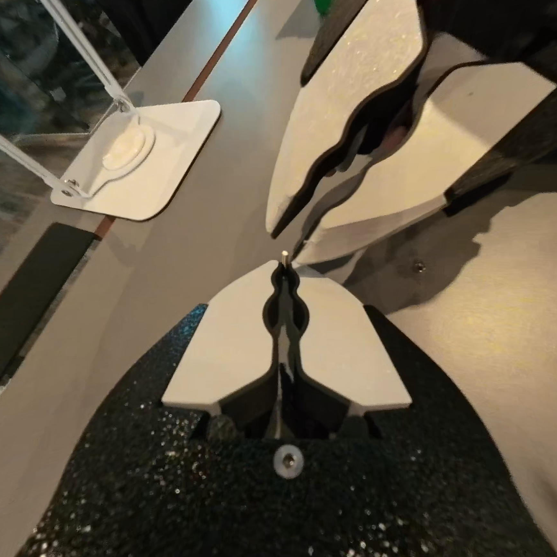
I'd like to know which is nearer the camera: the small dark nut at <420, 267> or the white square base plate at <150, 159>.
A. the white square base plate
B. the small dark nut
B

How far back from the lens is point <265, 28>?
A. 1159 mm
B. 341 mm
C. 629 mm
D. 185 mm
B

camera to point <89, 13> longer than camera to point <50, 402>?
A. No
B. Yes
B

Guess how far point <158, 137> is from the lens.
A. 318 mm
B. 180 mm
A

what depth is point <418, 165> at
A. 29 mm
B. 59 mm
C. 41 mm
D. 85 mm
D

